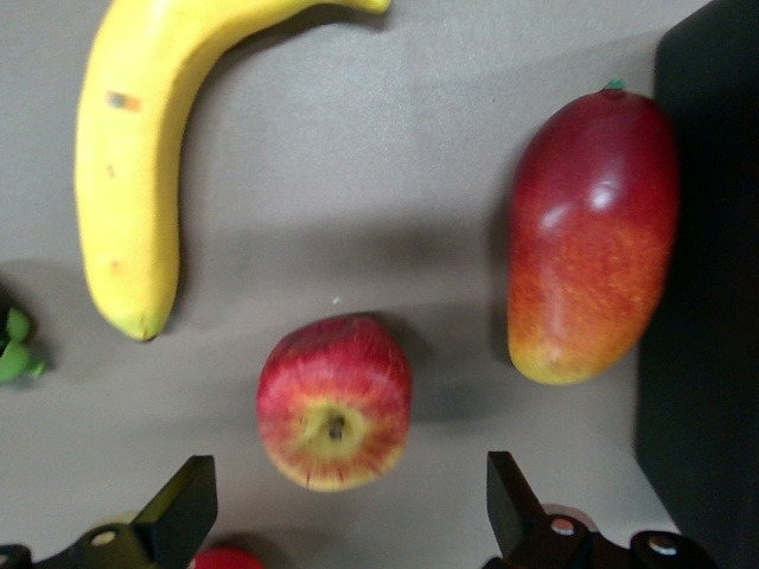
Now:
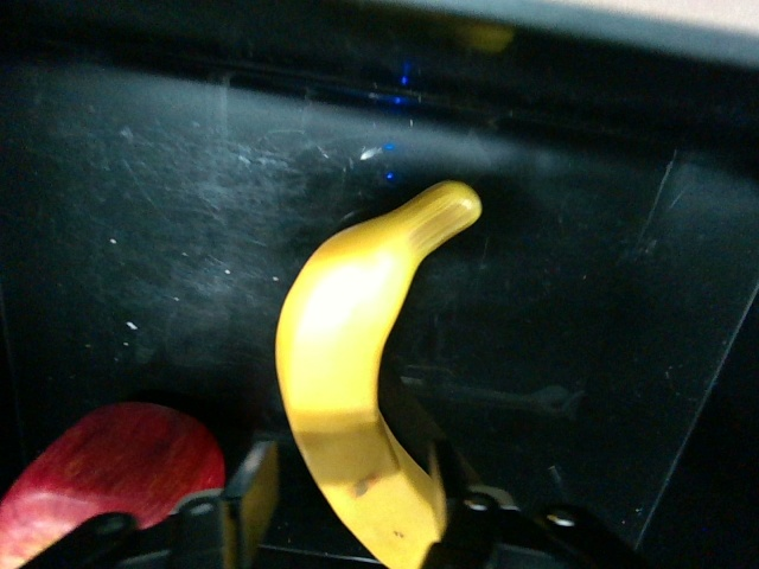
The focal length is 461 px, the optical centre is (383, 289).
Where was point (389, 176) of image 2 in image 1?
out of view
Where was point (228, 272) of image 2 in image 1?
out of view
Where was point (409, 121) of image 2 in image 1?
out of view
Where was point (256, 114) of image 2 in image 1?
out of view
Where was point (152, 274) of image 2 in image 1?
out of view
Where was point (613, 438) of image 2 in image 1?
out of view
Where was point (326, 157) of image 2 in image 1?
out of view
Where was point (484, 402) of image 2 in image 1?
out of view
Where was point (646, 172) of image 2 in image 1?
out of view
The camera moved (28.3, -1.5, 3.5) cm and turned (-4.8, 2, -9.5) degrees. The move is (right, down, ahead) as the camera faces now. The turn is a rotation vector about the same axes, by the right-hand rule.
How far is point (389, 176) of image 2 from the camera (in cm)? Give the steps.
In image 1: out of view, so can't triangulate
Estimated depth ~ 16.8 cm
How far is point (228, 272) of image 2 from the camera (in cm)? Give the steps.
In image 1: out of view, so can't triangulate
Estimated depth ~ 18.3 cm
